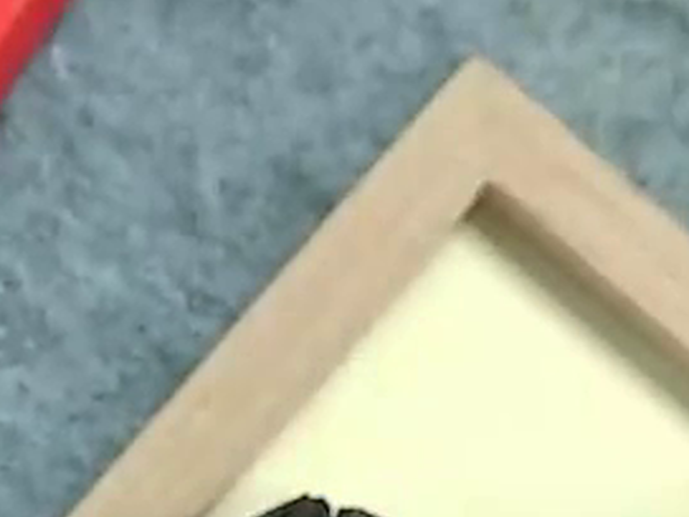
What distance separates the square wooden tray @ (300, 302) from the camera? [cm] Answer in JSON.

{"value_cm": 11.8}

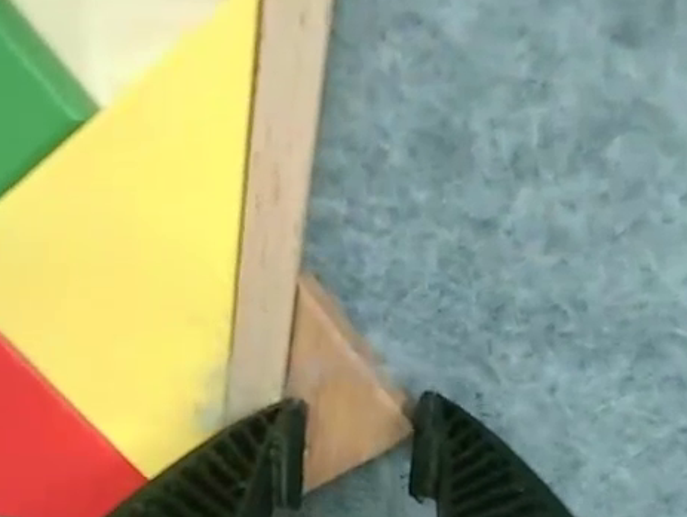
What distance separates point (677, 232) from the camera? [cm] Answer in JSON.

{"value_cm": 11.2}

